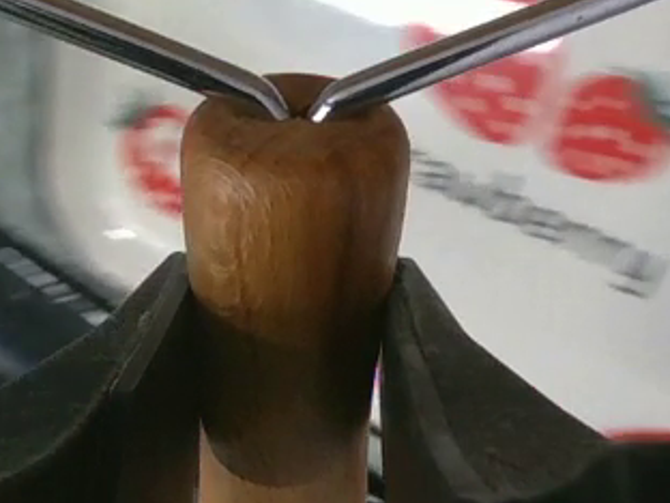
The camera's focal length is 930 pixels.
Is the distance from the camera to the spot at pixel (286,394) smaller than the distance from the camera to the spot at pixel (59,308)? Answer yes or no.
Yes
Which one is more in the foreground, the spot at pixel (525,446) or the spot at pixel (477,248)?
The spot at pixel (525,446)
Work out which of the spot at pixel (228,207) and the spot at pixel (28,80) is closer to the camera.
The spot at pixel (228,207)
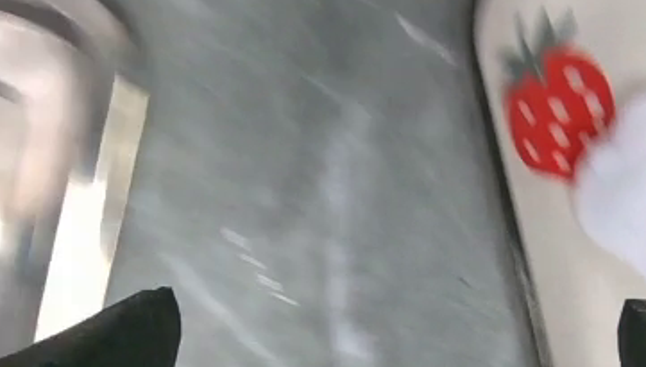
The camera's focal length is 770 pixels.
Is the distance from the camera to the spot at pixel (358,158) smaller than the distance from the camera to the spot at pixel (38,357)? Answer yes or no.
No
